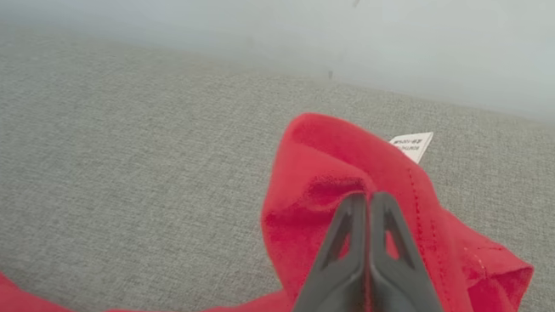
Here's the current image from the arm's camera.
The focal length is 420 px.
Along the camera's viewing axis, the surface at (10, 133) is 28.4 centimeters out.
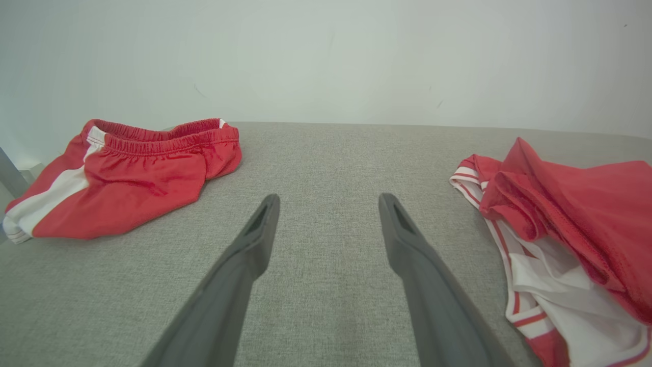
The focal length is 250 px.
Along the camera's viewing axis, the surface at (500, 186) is 22.2 centimeters out.
